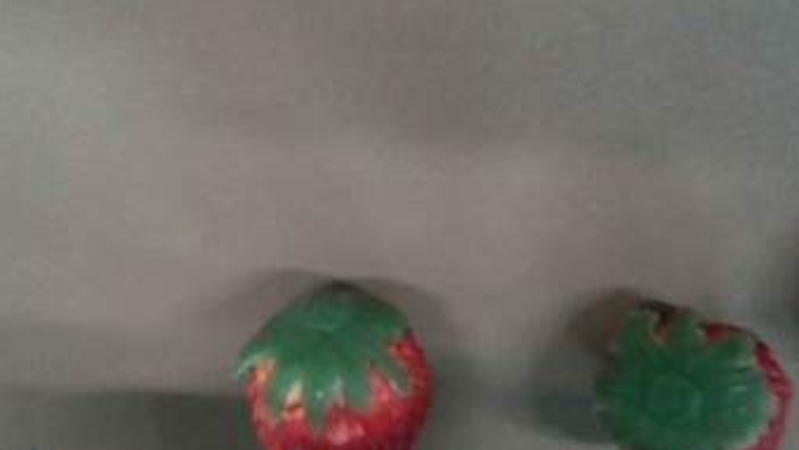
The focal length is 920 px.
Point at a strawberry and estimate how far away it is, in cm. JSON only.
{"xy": [335, 366], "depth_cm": 14.6}
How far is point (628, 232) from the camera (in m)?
0.159
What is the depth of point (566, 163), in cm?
15.5
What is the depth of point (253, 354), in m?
0.152
